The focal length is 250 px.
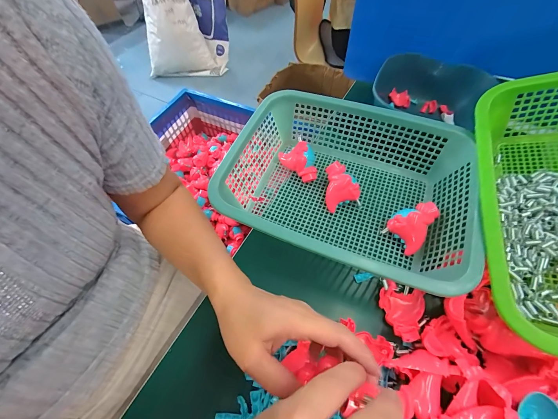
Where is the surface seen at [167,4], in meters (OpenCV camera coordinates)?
(-0.655, -1.207, 1.477)

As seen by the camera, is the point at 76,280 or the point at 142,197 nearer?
the point at 76,280

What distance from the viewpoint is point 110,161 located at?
0.770 ft

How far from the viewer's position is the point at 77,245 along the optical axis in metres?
0.223

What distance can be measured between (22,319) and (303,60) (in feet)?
4.087

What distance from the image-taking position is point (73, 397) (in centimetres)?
27.1

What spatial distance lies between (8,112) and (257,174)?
0.312 m

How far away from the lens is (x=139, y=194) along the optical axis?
29.0 centimetres

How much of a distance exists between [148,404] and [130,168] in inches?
10.63

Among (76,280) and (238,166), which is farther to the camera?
(238,166)

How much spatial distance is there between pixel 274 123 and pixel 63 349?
0.420 m

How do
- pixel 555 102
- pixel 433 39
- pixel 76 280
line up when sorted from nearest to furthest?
pixel 76 280 < pixel 555 102 < pixel 433 39

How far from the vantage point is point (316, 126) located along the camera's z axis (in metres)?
0.461

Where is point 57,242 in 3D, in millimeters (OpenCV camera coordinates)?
(-182, 27, 206)

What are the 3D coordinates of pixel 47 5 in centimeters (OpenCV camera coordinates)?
(-14.1, -12.4, 15.3)

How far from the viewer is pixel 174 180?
0.345 metres

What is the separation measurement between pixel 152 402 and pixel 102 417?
0.079 m

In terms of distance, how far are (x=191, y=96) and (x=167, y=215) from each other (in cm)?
95.4

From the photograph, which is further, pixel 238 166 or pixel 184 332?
pixel 238 166

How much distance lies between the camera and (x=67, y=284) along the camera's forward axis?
0.227 meters

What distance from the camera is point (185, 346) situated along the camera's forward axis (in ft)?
1.056

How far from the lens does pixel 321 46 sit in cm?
126.9

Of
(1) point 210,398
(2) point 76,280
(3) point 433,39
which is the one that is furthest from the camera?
(3) point 433,39
